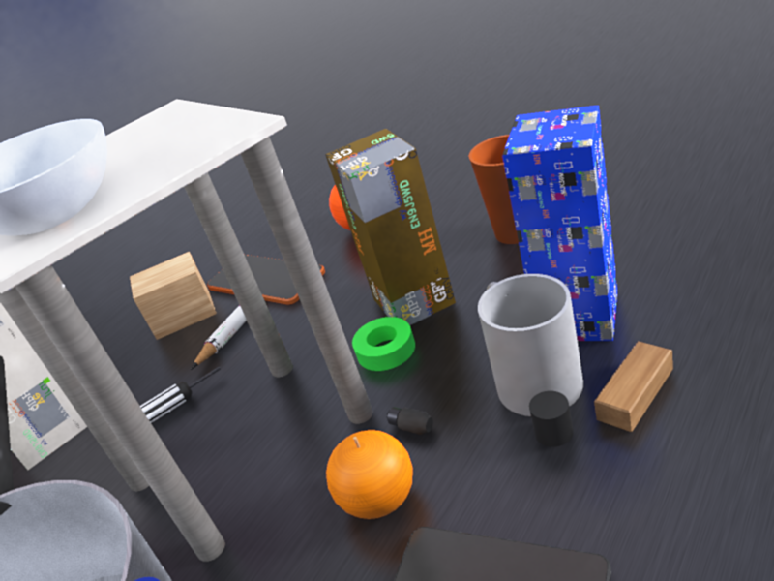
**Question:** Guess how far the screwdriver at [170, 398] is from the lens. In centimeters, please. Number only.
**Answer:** 74.7

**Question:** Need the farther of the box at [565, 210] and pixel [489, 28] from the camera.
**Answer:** pixel [489, 28]

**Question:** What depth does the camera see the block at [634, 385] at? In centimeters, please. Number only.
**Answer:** 58.5

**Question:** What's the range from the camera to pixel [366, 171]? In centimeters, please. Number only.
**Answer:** 66.6

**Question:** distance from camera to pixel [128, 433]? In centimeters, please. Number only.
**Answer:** 50.2

